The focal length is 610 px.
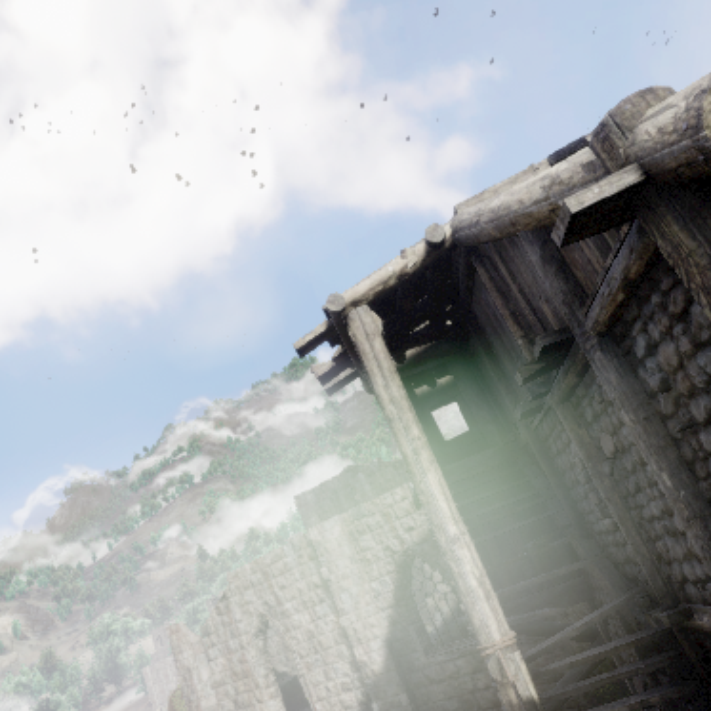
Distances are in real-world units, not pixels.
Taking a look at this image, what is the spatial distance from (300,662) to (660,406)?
1925 centimetres

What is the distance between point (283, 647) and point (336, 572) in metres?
16.2

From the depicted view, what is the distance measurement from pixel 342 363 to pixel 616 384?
6.77 meters

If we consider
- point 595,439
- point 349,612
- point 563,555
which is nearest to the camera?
point 595,439

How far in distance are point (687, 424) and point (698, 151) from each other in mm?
2435

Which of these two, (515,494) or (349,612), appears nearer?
(515,494)

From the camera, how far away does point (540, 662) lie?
17.2 m

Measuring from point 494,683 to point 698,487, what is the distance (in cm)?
432

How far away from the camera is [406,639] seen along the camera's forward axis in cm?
1951

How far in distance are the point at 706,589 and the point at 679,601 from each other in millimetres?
1114

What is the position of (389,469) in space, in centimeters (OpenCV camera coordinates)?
(208, 793, 4273)

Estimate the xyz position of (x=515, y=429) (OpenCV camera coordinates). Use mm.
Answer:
(3005, 1468, 12502)

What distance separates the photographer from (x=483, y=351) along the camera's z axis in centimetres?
1172

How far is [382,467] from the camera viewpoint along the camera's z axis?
43062 millimetres

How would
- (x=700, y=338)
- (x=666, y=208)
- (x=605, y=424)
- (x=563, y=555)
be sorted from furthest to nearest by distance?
(x=563, y=555)
(x=605, y=424)
(x=700, y=338)
(x=666, y=208)

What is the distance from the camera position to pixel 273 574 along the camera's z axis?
881 inches

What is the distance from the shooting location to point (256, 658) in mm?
22351

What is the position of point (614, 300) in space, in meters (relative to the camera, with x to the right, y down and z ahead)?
(2.15, -0.46, 5.64)

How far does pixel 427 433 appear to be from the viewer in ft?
44.5

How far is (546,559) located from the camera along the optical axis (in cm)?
1251

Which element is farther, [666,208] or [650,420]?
[650,420]

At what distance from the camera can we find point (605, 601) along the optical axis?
1122cm

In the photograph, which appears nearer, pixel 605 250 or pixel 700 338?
pixel 700 338
